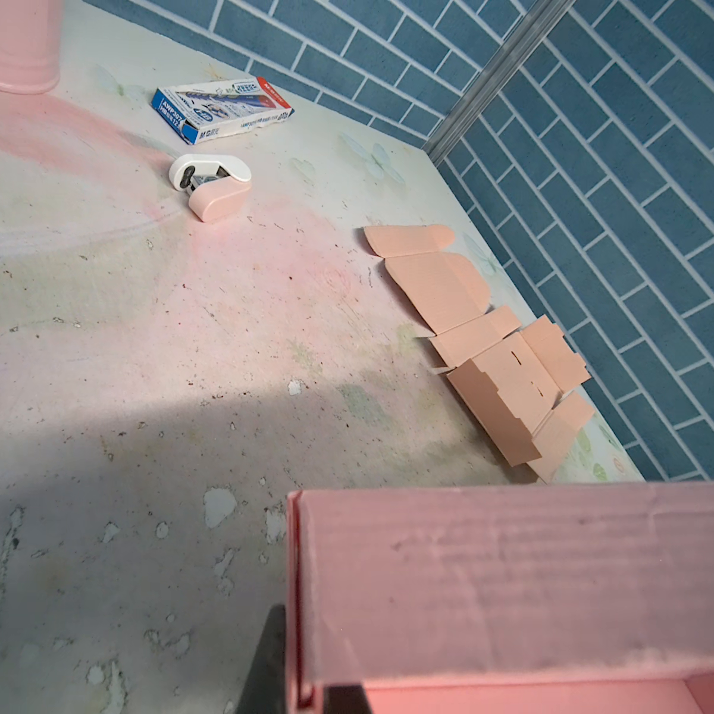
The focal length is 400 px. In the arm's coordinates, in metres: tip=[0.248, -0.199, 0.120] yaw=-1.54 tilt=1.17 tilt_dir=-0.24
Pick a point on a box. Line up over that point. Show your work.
Box: pixel (208, 110)
Going straight down, the gripper lands at: (294, 622)
Offset right in the image: about -0.038 m
Offset up in the image: about 0.411 m
Image right, in the arm's axes = (cos(yaw), sin(yaw)) = (cos(-1.54), sin(-1.54)) = (0.031, -1.000)
Image up, in the arm's axes = (-sin(yaw), cos(yaw)) = (1.000, 0.031)
Move = offset right * image right + offset up * image up = -0.038 * (0.031, -1.000) + 0.411 * (1.000, 0.031) = (0.410, 0.051) m
New position = tip + move = (0.248, -0.199) + (0.410, 0.051) = (0.658, -0.148) m
Length of the move = sqrt(0.410^2 + 0.051^2) = 0.413 m
Lined up already (within 0.02 m)? 0.413 >= 0.02, so no
